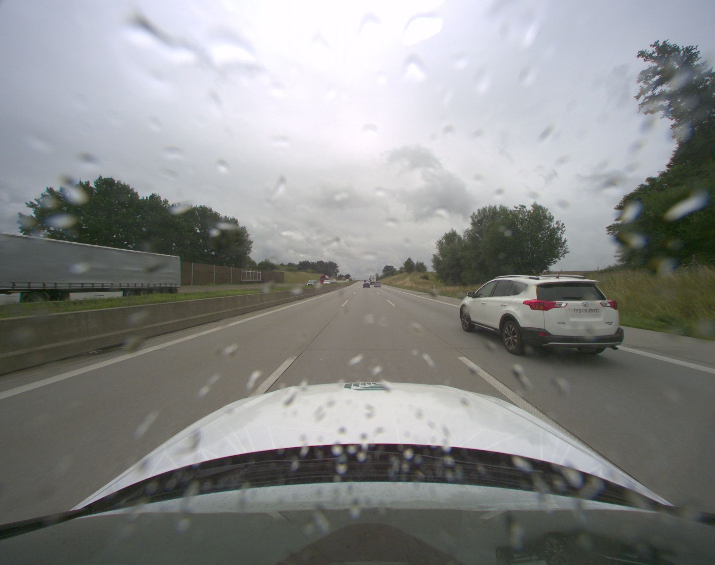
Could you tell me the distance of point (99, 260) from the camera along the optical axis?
18335 millimetres

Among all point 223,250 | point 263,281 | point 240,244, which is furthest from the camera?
point 263,281

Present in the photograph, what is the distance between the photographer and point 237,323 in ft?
34.2

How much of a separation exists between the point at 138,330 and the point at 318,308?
9.24 meters

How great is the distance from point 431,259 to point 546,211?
25222 millimetres

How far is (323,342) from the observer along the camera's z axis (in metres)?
6.90

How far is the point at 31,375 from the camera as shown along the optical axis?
4611mm

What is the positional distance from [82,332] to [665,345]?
13.5m

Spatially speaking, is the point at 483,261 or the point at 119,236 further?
the point at 483,261

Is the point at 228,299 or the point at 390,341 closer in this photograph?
the point at 390,341

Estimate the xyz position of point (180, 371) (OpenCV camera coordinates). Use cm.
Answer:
(-322, 158, 474)

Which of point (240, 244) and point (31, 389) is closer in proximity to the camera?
point (31, 389)

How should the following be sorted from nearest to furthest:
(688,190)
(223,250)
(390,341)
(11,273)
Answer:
(390,341) < (11,273) < (688,190) < (223,250)

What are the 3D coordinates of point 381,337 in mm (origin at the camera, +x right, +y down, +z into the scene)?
(518, 1539, 7361)

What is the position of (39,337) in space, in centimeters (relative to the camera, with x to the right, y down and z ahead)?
(-646, 111, 535)

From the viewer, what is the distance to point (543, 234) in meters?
32.8

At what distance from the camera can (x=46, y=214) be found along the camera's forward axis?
31830mm

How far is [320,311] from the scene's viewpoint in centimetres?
1438

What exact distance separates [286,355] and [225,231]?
207 feet

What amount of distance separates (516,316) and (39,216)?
51.3 m

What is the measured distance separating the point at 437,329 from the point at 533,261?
29977mm

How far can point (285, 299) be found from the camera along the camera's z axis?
21580 millimetres

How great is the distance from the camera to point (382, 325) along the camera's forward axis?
9.53 m
